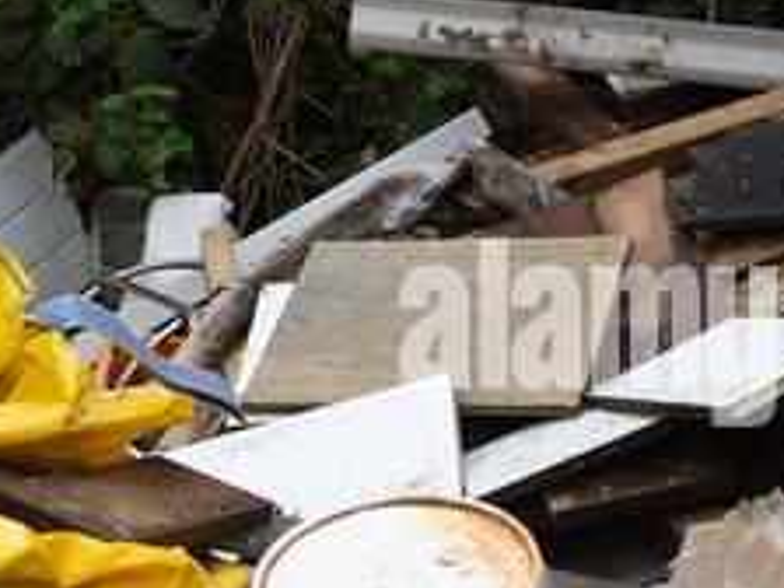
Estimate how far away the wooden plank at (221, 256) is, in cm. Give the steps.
Edge pixels: (216, 225), (223, 289)
Physical span: about 17.0 cm
Span in pixels = sqrt((223 - 216)^2 + (289 - 225)^2) = 64 px
Focal length: about 1860 px
Depth = focal length * physical span / span in pixels = 1860 * 17.0 / 64 = 494.1 cm
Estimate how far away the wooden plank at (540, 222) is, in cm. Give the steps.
Edge pixels: (472, 233), (604, 231)
Physical span: about 32.8 cm
Span in pixels = sqrt((604 - 472)^2 + (233 - 231)^2) = 132 px
Depth = focal length * physical span / span in pixels = 1860 * 32.8 / 132 = 462.2 cm
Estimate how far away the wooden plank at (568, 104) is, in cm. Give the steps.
Edge pixels: (500, 62), (610, 140)
Physical span: about 37.9 cm
Span in pixels = sqrt((610 - 500)^2 + (140 - 62)^2) = 135 px
Depth = focal length * physical span / span in pixels = 1860 * 37.9 / 135 = 522.2 cm
